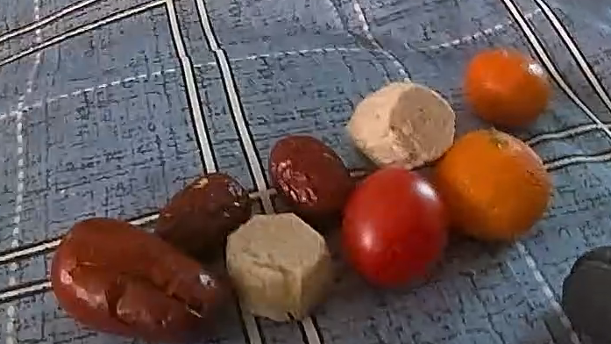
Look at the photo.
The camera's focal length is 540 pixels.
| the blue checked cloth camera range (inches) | 8.2 |
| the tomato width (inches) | 1.1 |
